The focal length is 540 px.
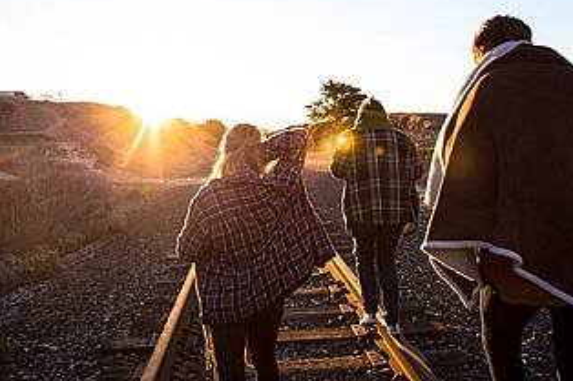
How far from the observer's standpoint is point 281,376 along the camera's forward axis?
14.3ft

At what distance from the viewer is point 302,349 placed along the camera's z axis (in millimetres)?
4928

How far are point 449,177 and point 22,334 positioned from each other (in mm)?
4837

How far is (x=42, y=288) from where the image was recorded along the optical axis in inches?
281

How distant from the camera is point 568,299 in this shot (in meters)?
2.30

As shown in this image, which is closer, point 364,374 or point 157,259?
point 364,374

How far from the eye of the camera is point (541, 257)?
7.68ft

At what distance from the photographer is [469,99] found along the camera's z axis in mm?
2496

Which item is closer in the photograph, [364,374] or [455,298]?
[364,374]

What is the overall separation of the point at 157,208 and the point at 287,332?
9.44 metres

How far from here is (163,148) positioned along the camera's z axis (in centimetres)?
4020

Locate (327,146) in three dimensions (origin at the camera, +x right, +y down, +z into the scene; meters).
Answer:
(3.04, -3.36, 40.35)

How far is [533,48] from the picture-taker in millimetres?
2458

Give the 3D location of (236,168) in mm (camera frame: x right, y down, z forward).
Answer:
(-266, -119, 2805)

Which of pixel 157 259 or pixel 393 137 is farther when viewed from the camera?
pixel 157 259

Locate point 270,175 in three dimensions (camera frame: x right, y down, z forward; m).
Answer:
(-0.09, -0.08, 2.90)

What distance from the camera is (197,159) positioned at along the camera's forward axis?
1471 inches

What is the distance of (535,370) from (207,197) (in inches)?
126

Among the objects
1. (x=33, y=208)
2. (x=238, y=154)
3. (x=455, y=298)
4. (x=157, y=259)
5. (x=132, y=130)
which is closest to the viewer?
(x=238, y=154)

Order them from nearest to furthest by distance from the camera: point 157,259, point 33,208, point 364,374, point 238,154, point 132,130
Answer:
point 238,154
point 364,374
point 157,259
point 33,208
point 132,130

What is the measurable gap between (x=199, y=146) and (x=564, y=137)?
42851 mm

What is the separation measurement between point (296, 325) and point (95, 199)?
9.39 metres

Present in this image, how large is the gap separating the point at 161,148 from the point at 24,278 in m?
33.3
